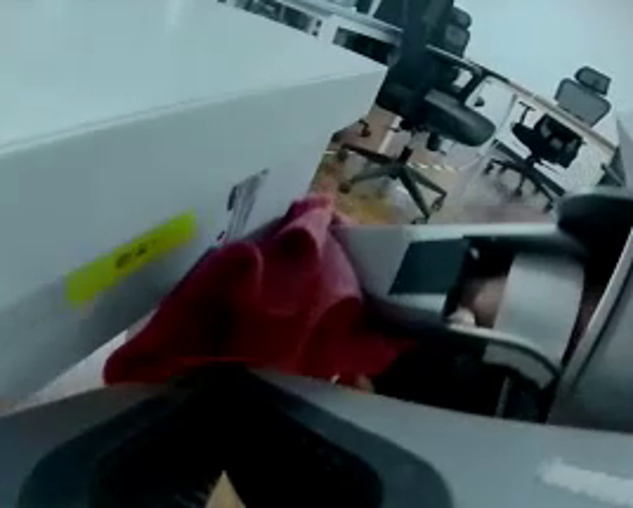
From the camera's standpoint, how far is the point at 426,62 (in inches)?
55.11

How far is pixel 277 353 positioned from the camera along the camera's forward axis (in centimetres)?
11.6

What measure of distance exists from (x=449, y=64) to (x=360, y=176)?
0.643 m

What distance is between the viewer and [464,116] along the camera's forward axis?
59.28 inches

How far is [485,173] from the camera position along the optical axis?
307.3 cm

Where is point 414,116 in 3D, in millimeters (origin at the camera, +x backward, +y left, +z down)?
(-1532, -451, -586)

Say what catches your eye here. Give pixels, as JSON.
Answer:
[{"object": "yellow sticker", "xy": [133, 256]}]

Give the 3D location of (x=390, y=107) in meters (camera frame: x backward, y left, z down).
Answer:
(-1.643, -0.376, -0.680)

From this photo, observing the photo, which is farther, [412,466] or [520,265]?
[520,265]

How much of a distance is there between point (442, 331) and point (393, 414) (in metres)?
0.036

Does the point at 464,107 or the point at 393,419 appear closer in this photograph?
the point at 393,419

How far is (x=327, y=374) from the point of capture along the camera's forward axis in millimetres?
140

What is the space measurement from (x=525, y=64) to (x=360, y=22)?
3160mm

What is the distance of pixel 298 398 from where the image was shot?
0.309 feet

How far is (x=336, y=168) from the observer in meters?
1.893

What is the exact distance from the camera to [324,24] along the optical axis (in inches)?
54.56

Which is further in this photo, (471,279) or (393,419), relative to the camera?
(471,279)

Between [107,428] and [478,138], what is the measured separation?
1708mm
